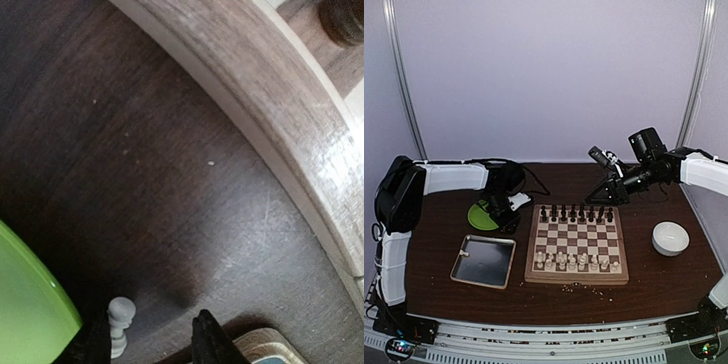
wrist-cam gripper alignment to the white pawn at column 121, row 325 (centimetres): left by 1.2, down by 0.3
